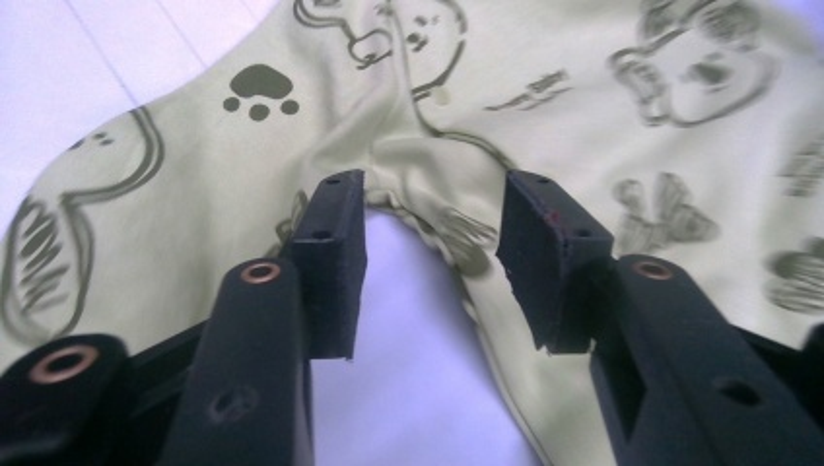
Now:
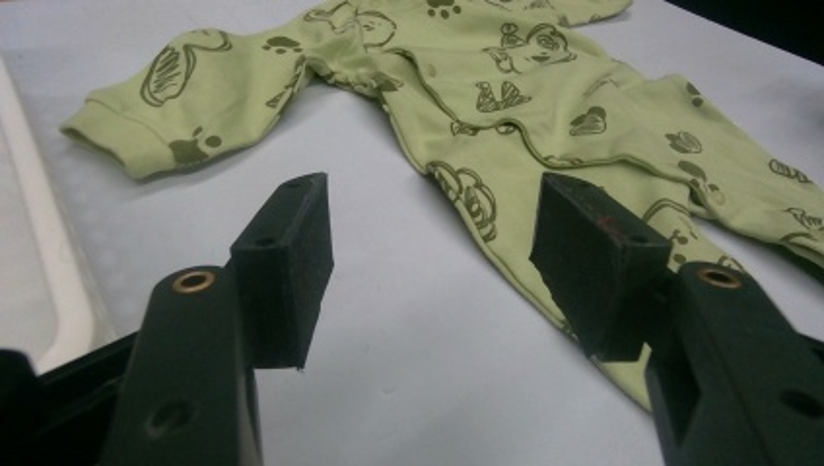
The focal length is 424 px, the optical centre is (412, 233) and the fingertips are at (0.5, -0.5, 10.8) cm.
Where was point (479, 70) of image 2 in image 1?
[612, 138]
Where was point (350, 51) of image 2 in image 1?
[391, 122]
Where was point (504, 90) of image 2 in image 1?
[662, 194]
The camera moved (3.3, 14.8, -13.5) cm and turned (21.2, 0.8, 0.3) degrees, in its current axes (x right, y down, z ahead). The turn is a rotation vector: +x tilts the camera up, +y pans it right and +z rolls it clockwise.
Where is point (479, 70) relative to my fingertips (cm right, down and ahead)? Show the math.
Same point in image 1: (612, 138)
Lens distortion: small
Corrected for the turn = (612, 138) rotated by (-21.2, -0.8, -0.3) degrees = (602, 296)
Shift in y = 296 - 70 = 226 px
Pixels from centre = 296 - 233 = 63 px
Depth = (focal length × move down - pixels from centre × move ahead) / shift = (424 × 14.8 - 63 × (-13.5)) / 226 = (6275.2 - (-850.5)) / 226 = 7125.7 / 226 = 31.5 cm
Right of the camera = (x - centre x) × depth / focal length = (479 - 412) × 31.5 / 424 = 5.0 cm
Down from the camera = (y - centre y) × depth / focal length = (70 - 233) × 31.5 / 424 = -12.1 cm
Offset = (right, down, depth) - fingertips = (5.0, -12.1, 31.5) - (0.5, -0.5, 10.8) = (4.5, -11.6, 20.7) cm
Would closing now pinch that exact spot? no
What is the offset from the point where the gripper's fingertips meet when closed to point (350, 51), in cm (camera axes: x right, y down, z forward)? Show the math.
Same point in image 1: (391, 122)
Lens distortion: small
Corrected for the turn = (391, 122) rotated by (-21.2, -0.8, -0.3) degrees = (385, 282)
Shift in y = 282 - 51 = 231 px
Pixels from centre = 282 - 233 = 49 px
Depth = (focal length × move down - pixels from centre × move ahead) / shift = (424 × 14.8 - 49 × (-13.5)) / 231 = (6275.2 - (-661.5)) / 231 = 6936.7 / 231 = 30.0 cm
Right of the camera = (x - centre x) × depth / focal length = (350 - 412) × 30.0 / 424 = -4.4 cm
Down from the camera = (y - centre y) × depth / focal length = (51 - 233) × 30.0 / 424 = -12.9 cm
Offset = (right, down, depth) - fingertips = (-4.4, -12.9, 30.0) - (0.5, -0.5, 10.8) = (-4.9, -12.4, 19.2) cm
Would closing now pinch that exact spot? no
